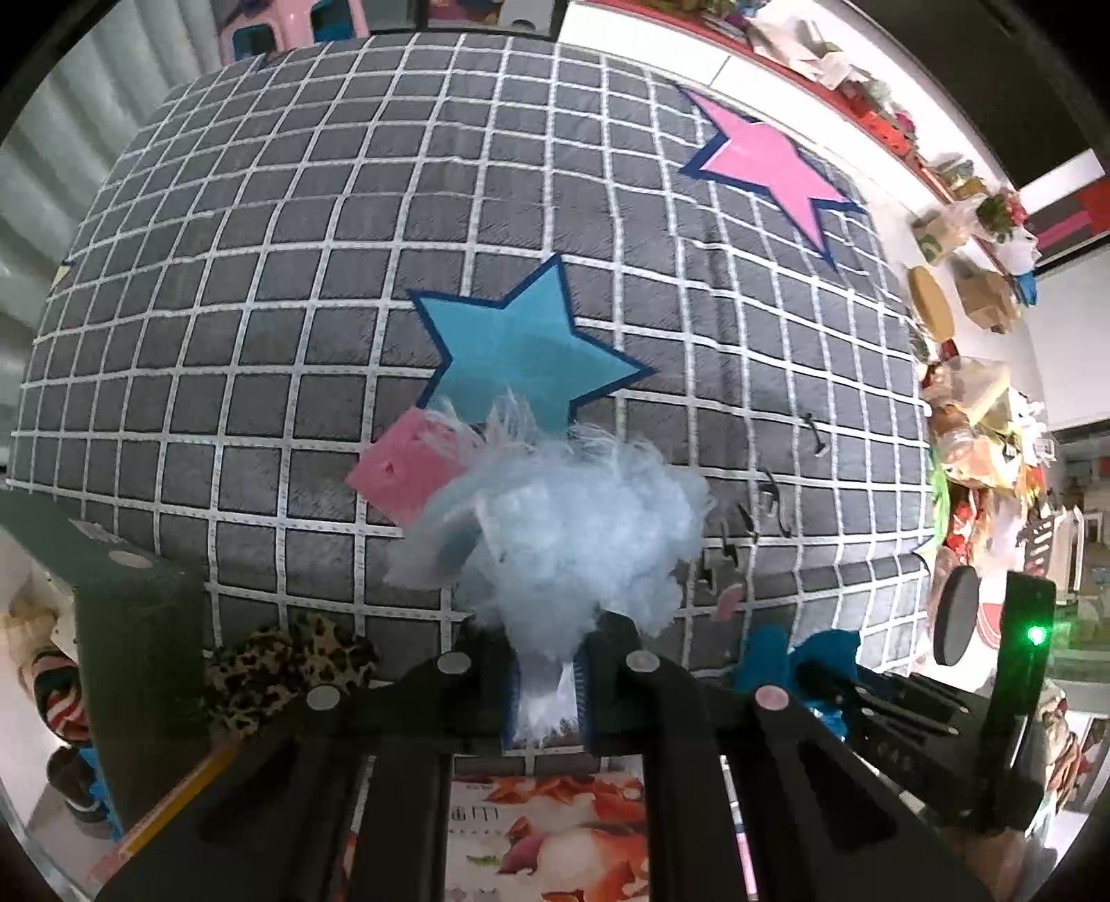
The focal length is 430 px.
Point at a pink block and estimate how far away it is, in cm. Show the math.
Pixel: (406, 472)
Edges: (371, 504), (449, 426)
Span in the image = sqrt((449 - 371)^2 + (504 - 426)^2) = 110 px
Physical span ≈ 4.9 cm
Distance = focal length * physical span / span in the image = 430 * 4.9 / 110 = 19.2 cm
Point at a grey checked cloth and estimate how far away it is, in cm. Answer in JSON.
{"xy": [278, 277], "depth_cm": 19.1}
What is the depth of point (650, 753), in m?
0.060
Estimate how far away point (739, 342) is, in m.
0.241
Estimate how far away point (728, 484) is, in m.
0.229
